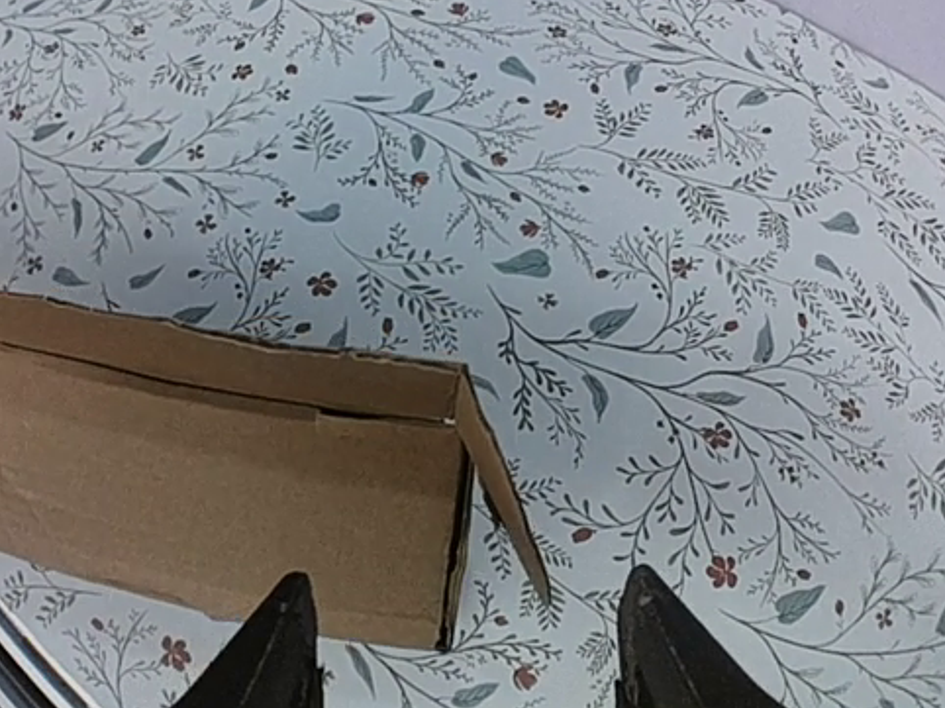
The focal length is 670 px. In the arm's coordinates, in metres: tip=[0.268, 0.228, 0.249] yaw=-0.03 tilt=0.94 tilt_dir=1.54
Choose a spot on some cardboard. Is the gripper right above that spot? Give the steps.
Cardboard: pixel (161, 457)
Going straight down, the gripper lands at: (468, 598)
Gap right in the picture ≈ -0.079 m
Gap up in the picture ≈ 0.033 m
Picture right, in the arm's axes = (cos(yaw), sin(yaw)) = (cos(-0.03), sin(-0.03)) = (1.000, -0.030)
Picture up, in the arm's axes = (-sin(yaw), cos(yaw)) = (0.030, 1.000)
Move = gap right × picture right + gap up × picture up = -0.079 × (1.000, -0.030) + 0.033 × (0.030, 1.000) = (-0.078, 0.035) m
New position = tip + move = (0.268, 0.228) + (-0.078, 0.035) = (0.190, 0.263) m
Length of the move = √((-0.078)² + 0.035²) = 0.085 m
Lined up (within 0.02 m)? 0.085 ≥ 0.02, so no
